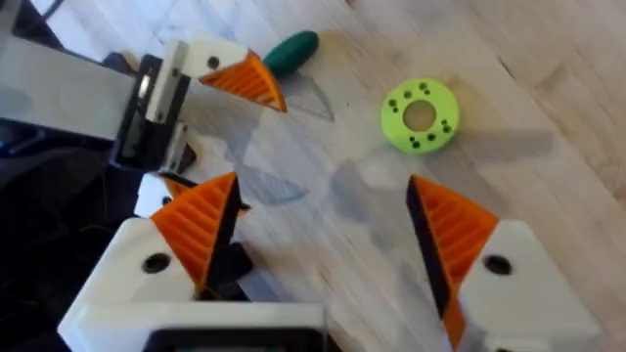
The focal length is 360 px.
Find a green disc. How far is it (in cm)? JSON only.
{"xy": [424, 89], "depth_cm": 41.2}
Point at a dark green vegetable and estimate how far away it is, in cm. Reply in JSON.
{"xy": [288, 57], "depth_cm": 43.5}
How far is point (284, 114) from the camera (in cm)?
47.9
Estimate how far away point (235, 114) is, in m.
0.49
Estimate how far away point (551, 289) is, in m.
0.13
